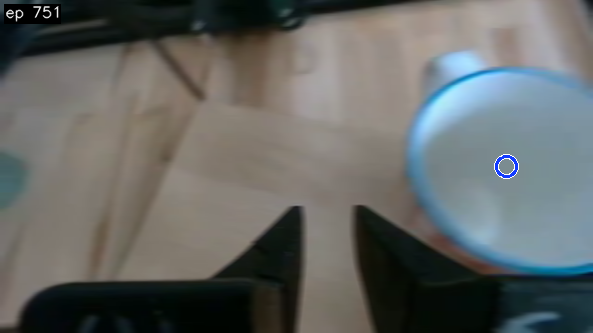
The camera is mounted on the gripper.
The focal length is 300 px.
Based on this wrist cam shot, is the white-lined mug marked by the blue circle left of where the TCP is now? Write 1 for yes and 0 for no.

0

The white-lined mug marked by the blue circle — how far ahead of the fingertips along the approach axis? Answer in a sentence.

The fingertips would draw even with the white-lined mug marked by the blue circle after a forward move of 0.013 metres.

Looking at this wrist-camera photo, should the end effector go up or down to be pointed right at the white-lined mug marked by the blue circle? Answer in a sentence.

In the gripper's camera frame, the direction toward the white-lined mug marked by the blue circle is up.

